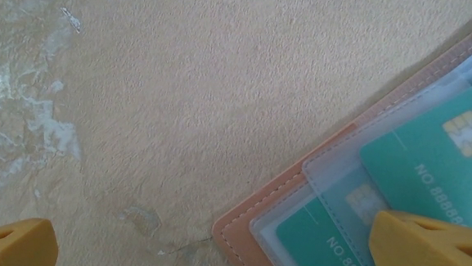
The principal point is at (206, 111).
> Write the position of the teal credit card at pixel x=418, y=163 relative to the camera as x, y, z, in metres, using the axes x right, y forward, z up.
(0.061, 0.091, -0.015)
